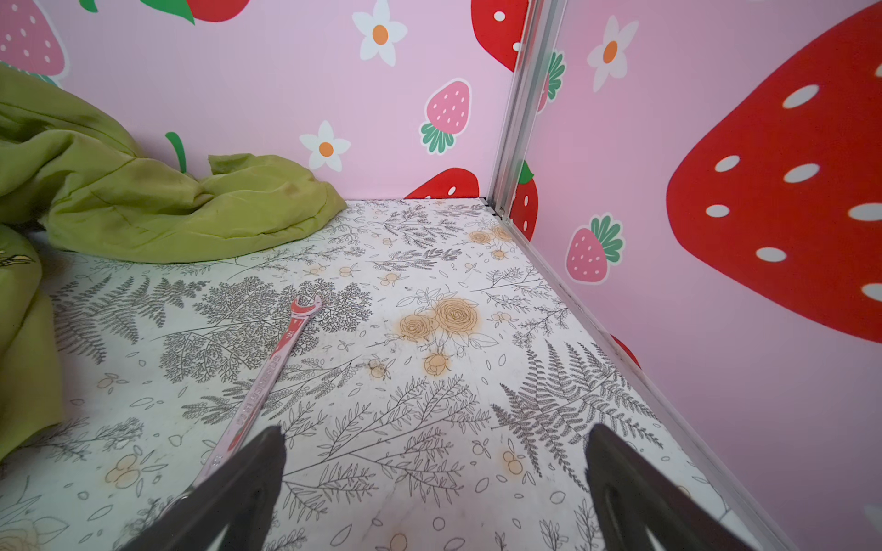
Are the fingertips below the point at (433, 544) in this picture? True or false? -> False.
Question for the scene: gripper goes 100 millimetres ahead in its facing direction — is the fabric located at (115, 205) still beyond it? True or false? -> True.
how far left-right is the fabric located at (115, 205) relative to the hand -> Left 275 millimetres.
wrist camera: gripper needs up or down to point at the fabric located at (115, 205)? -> Up.
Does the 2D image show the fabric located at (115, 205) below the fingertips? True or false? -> False.
